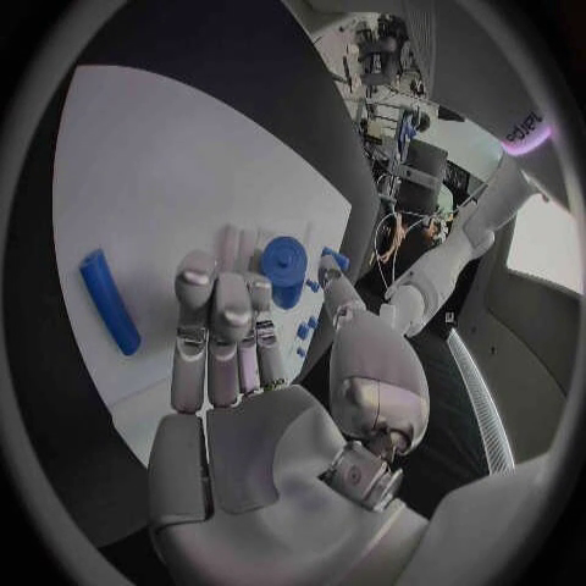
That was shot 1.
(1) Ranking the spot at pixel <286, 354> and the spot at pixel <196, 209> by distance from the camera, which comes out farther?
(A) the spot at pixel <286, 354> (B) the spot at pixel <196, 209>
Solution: (A) the spot at pixel <286, 354>
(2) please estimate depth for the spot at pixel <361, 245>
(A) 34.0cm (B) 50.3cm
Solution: (B) 50.3cm
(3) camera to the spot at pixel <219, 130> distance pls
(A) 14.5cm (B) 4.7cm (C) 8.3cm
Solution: (C) 8.3cm
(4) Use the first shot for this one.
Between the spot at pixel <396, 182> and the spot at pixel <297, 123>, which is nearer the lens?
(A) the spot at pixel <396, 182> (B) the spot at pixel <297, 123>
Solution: (B) the spot at pixel <297, 123>
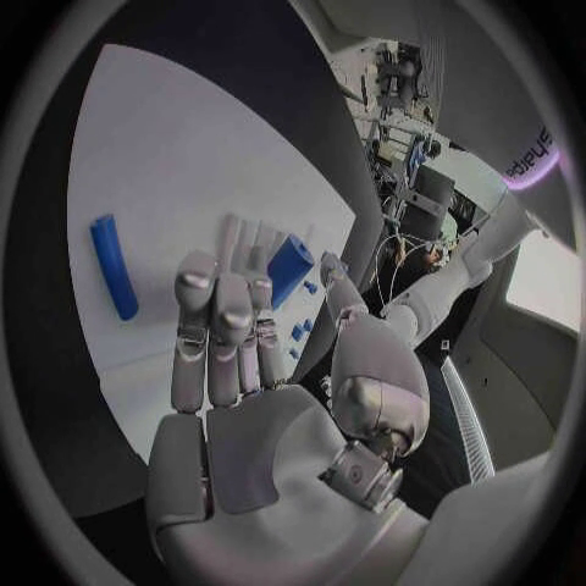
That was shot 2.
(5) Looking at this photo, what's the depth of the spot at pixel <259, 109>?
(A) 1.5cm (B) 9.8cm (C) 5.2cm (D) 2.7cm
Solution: (B) 9.8cm
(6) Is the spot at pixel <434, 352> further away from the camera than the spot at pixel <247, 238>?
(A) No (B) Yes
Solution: (B) Yes
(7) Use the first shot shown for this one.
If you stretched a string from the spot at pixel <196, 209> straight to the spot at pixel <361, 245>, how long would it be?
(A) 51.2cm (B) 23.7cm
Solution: (A) 51.2cm
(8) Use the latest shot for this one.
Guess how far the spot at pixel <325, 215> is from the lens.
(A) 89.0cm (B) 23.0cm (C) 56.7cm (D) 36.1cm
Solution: (B) 23.0cm
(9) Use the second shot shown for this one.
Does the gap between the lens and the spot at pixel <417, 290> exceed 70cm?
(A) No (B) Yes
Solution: (A) No
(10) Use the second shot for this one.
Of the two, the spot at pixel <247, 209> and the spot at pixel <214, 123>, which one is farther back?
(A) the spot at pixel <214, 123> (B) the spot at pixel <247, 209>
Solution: (B) the spot at pixel <247, 209>
